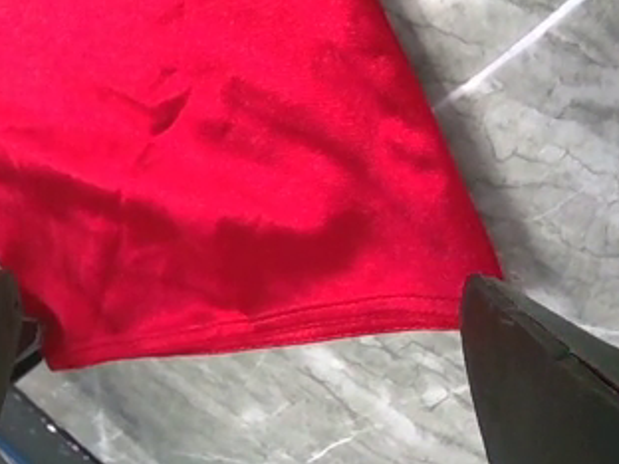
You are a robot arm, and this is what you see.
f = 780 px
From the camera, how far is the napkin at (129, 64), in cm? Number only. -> 24.8
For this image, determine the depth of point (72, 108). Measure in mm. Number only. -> 274
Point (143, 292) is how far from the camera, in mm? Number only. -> 303
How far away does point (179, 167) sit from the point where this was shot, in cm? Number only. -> 25.8
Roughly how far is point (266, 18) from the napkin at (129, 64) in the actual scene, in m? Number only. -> 0.061
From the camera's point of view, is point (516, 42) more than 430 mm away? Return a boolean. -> false
